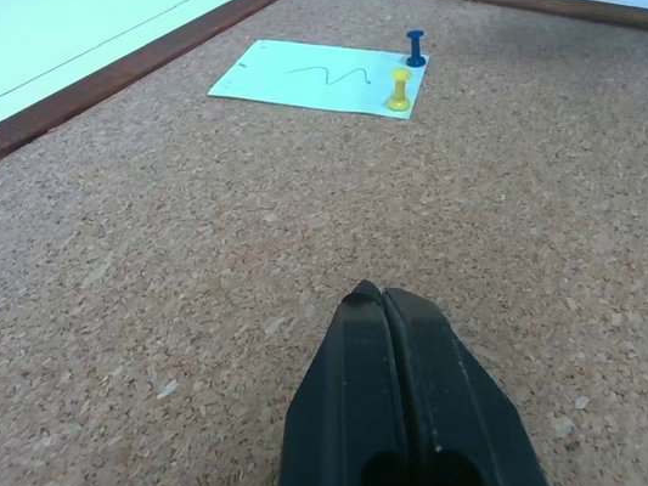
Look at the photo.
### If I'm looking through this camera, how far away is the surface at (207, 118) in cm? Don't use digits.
seventeen centimetres

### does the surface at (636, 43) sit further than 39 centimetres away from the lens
no

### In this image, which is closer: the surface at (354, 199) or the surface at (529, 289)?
the surface at (529, 289)

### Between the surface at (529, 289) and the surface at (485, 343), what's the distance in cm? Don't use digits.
two centimetres

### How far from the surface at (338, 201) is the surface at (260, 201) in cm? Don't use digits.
two centimetres

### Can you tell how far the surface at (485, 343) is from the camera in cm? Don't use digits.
ten centimetres

